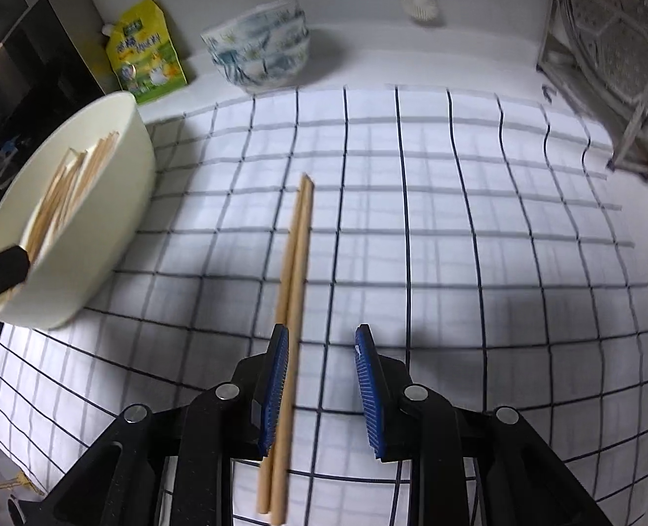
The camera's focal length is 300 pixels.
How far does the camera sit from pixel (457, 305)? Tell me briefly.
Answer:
Pixel (457, 305) sits 17.1 cm from the camera.
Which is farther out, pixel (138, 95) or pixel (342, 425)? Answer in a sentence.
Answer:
Of pixel (138, 95) and pixel (342, 425), the one farther from the camera is pixel (138, 95).
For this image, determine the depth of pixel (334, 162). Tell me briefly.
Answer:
Pixel (334, 162) lies at roughly 24.0 cm from the camera.
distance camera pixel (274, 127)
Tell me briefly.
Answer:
The image puts pixel (274, 127) at a depth of 26.8 cm.
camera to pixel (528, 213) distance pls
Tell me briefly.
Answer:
From the lens, pixel (528, 213) is about 19.1 cm away.
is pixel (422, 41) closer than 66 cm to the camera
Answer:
yep
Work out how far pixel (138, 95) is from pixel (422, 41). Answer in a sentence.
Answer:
Measured point to point, pixel (138, 95) and pixel (422, 41) are 44.8 cm apart.
